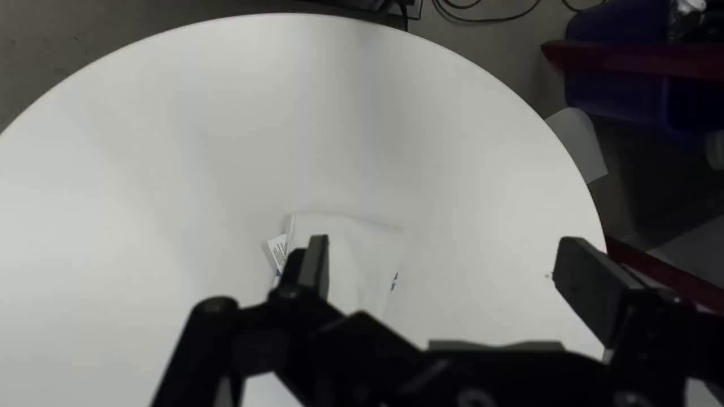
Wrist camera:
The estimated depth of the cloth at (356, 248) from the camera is 0.532 metres.
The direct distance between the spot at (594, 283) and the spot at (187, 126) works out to 0.446 metres.
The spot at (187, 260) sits 0.508 metres from the camera.
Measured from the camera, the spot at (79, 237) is 0.482 metres away.
